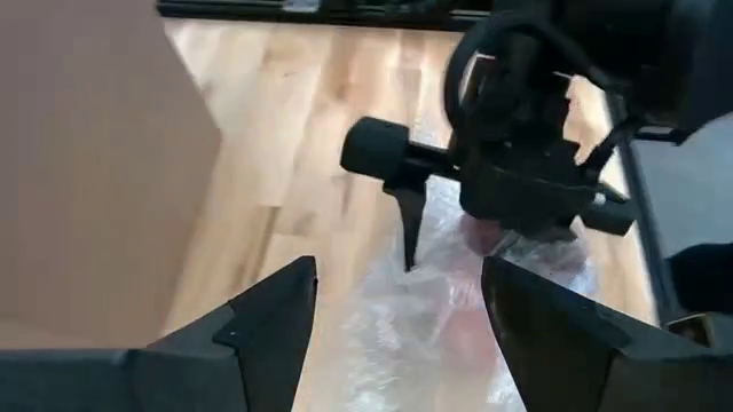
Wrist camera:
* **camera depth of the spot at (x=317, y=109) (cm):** 47.1
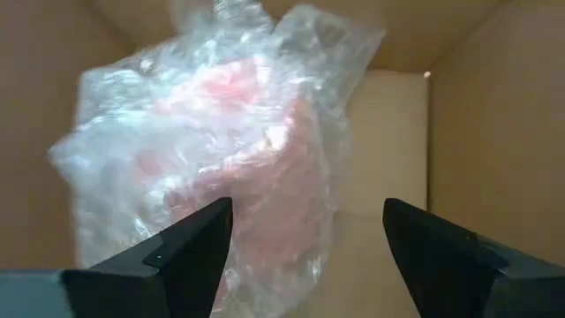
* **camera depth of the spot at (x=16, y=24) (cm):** 15.3
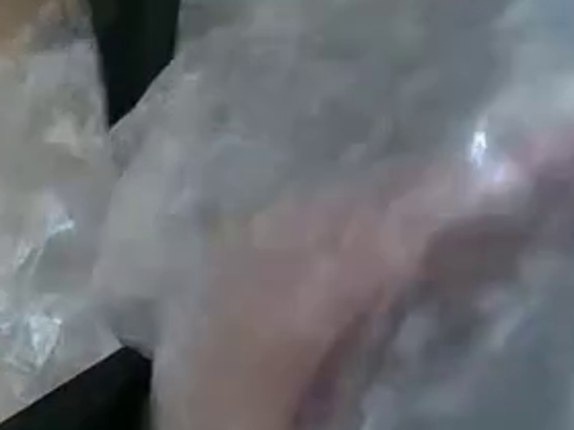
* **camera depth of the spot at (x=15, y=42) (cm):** 17.4
